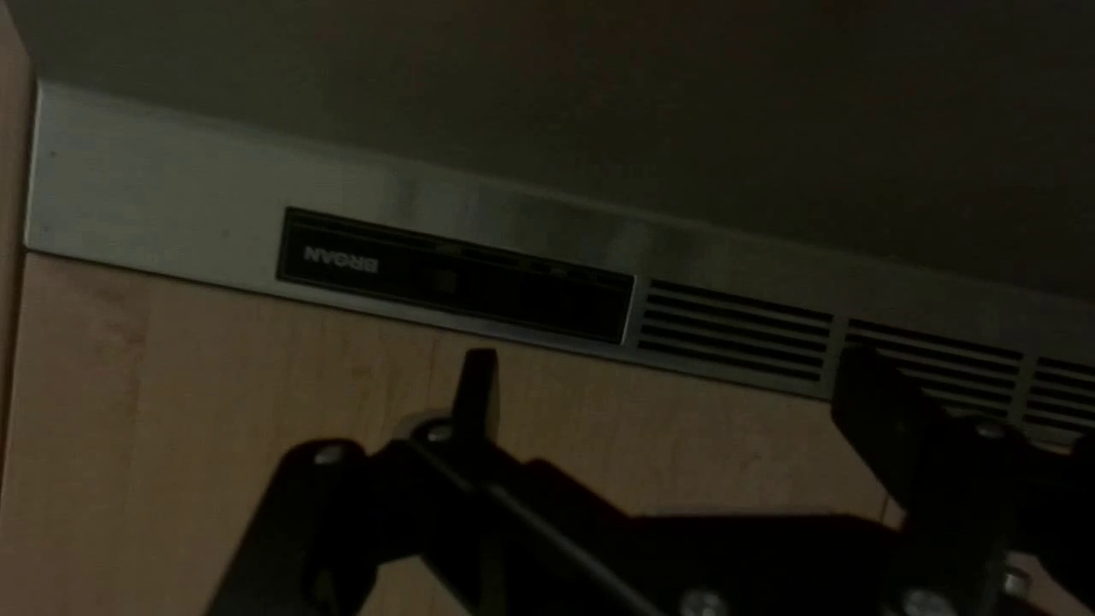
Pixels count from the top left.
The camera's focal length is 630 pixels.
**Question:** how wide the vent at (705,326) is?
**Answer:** 31 mm

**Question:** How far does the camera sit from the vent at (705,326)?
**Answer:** 264 mm

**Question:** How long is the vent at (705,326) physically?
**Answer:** 81 mm

